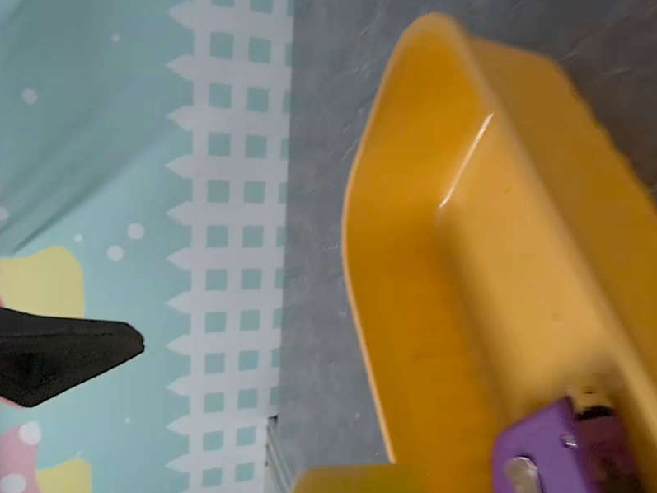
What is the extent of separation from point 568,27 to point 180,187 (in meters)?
0.615

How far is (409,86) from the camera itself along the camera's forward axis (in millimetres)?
284

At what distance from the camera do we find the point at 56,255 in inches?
29.45

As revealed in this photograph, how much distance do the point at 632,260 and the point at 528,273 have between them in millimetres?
101

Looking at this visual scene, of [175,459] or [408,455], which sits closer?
[408,455]

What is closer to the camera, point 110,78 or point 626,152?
point 626,152

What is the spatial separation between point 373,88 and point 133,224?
1.434 feet

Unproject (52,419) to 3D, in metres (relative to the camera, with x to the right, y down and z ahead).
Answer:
(-0.377, 0.223, 0.792)

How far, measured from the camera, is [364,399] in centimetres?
48.6

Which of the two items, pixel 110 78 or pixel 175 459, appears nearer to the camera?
pixel 110 78

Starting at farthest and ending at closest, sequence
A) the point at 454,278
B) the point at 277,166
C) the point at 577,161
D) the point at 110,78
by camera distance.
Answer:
the point at 277,166 > the point at 110,78 > the point at 454,278 > the point at 577,161

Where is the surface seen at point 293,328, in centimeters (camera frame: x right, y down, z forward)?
(-4.2, 9.9, 72.2)

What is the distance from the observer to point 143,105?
742 millimetres

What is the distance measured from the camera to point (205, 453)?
0.872 metres

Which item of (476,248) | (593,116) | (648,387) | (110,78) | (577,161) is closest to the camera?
(648,387)

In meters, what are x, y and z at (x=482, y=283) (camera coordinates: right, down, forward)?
(0.089, 0.019, 0.309)

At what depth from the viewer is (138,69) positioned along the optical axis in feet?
2.400

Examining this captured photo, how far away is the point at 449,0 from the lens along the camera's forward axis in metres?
0.342

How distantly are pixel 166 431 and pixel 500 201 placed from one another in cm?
70.2

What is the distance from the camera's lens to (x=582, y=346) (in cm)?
23.7

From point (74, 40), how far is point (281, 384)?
49.2 cm

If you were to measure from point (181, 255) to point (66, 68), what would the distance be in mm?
259

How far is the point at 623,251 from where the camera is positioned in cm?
17.3
